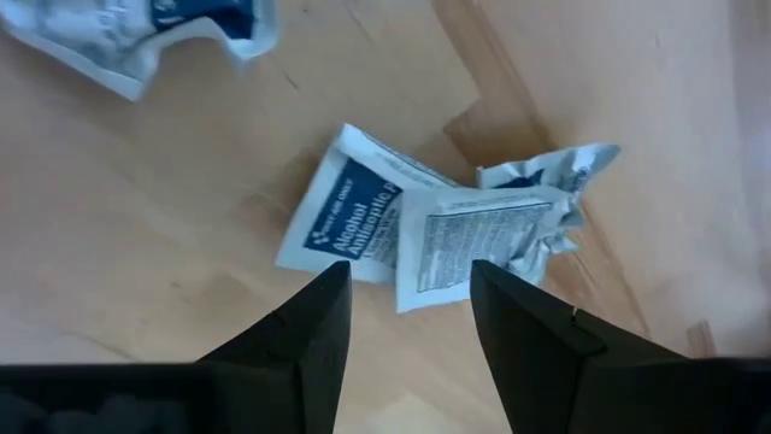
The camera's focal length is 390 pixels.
how wide would u say the dark blue label @ (363, 194) is
(in millimetres) Answer in JSON.
Answer:
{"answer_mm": 17}
Which has the larger depth value, the dark blue label @ (363, 194) or the white packet @ (105, 36)? Answer in JSON.
Answer:
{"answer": "dark blue label"}
